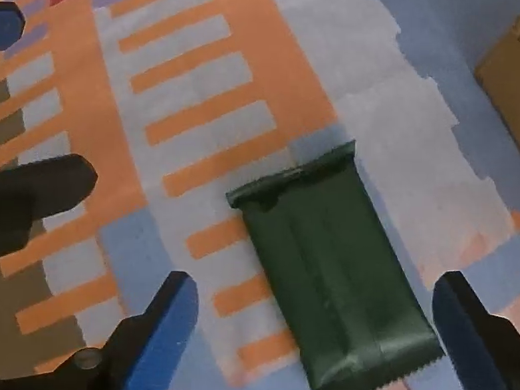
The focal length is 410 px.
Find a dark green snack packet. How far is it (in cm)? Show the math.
Location: (336, 278)
Edge pixels: (276, 302), (394, 251)
Apparent size = √((394 − 276)² + (302 − 251)²) = 129 px
Actual size ≈ 4.7 cm
Depth = focal length × actual size / apparent size = 410 × 4.7 / 129 = 14.9 cm
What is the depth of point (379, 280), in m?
0.14
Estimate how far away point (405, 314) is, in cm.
14.2
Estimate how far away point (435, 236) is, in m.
0.16
